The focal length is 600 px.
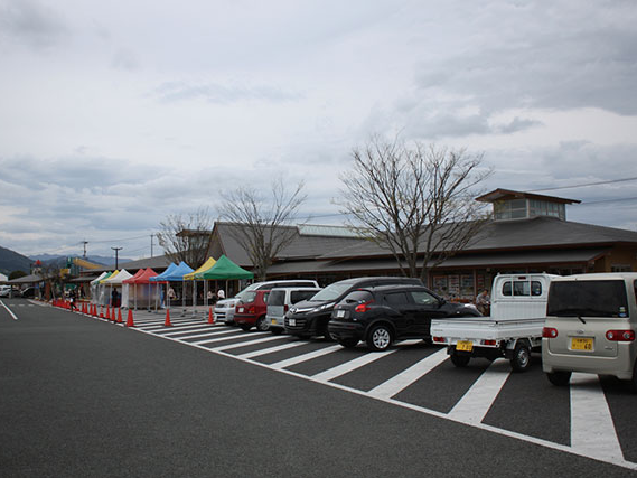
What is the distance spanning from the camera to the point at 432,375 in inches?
437

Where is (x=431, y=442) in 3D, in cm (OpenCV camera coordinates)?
(123, 221, 643)

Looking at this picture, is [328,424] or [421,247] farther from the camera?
[421,247]

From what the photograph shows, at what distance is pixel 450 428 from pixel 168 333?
54.8 ft

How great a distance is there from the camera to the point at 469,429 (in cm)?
703

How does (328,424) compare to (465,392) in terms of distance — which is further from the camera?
(465,392)

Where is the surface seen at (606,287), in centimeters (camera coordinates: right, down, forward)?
(433, 72, 889)

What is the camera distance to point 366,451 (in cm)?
612

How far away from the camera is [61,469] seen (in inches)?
220

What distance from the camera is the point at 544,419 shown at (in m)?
7.45

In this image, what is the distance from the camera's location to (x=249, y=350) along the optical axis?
51.5 feet

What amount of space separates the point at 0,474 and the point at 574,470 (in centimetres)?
524

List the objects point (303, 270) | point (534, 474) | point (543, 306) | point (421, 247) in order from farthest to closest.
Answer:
point (303, 270) > point (421, 247) > point (543, 306) > point (534, 474)

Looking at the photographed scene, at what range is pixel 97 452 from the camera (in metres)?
6.14

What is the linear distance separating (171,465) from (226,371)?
6.41 m

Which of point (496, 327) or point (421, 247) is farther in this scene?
point (421, 247)

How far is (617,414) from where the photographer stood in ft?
24.8

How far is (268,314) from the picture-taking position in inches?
794

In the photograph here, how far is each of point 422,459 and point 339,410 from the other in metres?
2.50

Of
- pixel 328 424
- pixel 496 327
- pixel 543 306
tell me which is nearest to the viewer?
pixel 328 424

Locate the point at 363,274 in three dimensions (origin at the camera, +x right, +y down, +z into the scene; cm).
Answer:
(263, 211, 3494)

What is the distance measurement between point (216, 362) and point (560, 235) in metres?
19.1

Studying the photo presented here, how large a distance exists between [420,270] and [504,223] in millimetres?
5728
